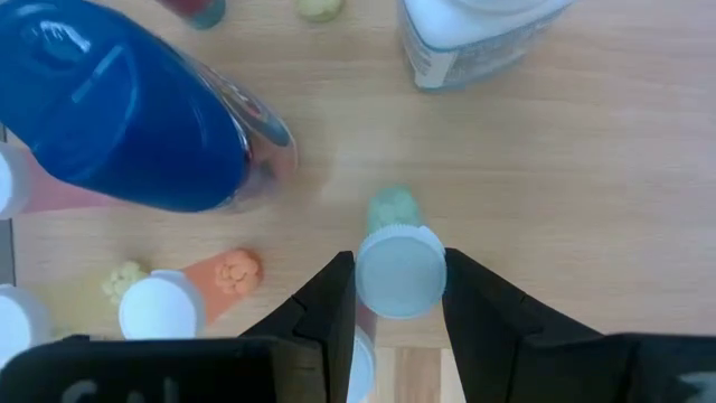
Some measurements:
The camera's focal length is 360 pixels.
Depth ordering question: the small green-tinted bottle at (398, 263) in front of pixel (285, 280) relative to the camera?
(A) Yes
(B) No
(A)
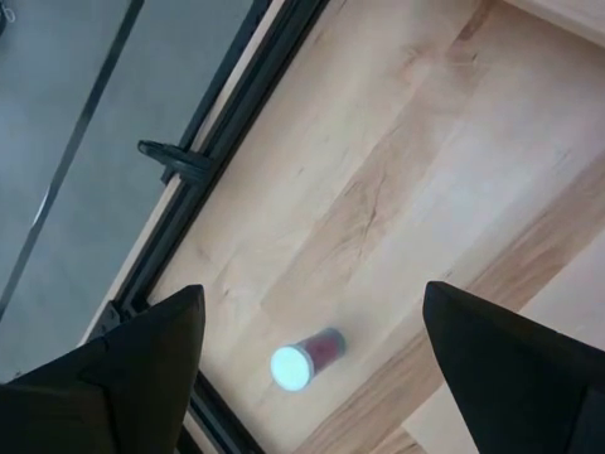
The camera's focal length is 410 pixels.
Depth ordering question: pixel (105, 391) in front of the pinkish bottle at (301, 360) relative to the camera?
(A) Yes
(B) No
(A)
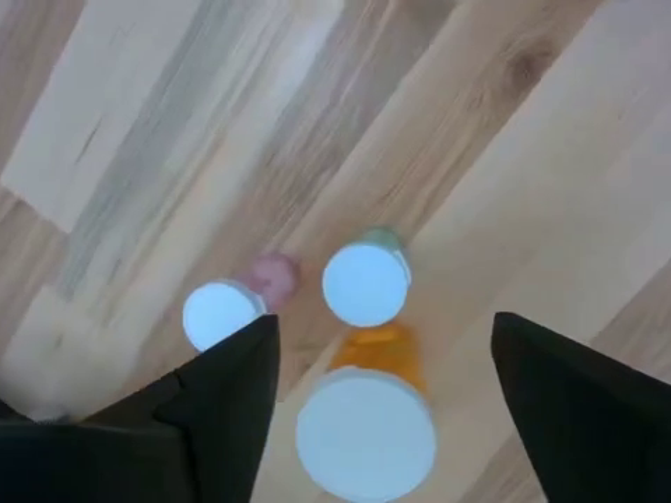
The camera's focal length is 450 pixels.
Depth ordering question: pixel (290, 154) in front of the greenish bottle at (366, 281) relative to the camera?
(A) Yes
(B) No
(B)
